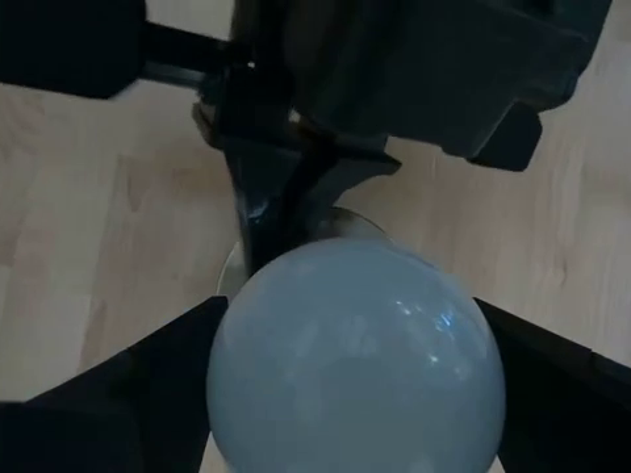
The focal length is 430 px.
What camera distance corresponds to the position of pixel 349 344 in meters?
0.074

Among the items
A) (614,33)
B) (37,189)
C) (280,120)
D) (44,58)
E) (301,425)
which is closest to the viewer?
(301,425)

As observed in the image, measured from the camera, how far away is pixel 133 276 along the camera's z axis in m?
0.222

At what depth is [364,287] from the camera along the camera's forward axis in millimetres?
78

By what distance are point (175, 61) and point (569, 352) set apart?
122 mm

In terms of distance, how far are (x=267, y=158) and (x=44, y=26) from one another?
68 millimetres

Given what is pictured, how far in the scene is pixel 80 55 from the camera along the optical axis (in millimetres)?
101

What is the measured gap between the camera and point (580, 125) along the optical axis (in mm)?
255

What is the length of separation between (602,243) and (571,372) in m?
0.225

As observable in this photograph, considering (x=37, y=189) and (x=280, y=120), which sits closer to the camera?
(x=280, y=120)

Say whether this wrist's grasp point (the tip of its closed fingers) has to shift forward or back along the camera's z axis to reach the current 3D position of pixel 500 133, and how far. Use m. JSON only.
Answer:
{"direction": "forward", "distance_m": 0.044}

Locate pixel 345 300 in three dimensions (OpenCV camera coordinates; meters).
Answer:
(0.005, 0.011, 0.077)

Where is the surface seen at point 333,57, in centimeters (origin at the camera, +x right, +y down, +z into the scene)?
(0.4, -3.7, 8.8)

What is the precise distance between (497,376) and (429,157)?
179mm

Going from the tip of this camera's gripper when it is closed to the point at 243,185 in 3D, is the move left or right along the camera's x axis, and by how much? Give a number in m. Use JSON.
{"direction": "left", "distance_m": 0.031}

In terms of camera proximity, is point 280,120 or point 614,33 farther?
point 614,33

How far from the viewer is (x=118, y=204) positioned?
0.223 metres

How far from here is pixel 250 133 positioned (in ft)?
0.424

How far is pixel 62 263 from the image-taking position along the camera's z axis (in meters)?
0.218

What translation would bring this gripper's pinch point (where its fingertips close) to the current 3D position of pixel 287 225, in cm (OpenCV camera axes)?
(-1.7, -2.3, 5.3)

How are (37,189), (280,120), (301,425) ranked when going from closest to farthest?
(301,425)
(280,120)
(37,189)

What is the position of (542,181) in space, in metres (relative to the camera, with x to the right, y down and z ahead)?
(0.131, -0.031, 0.251)

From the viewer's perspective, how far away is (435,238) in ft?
0.796

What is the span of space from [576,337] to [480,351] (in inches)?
8.30

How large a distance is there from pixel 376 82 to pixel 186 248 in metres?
0.166

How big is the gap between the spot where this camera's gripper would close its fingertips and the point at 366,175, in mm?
61
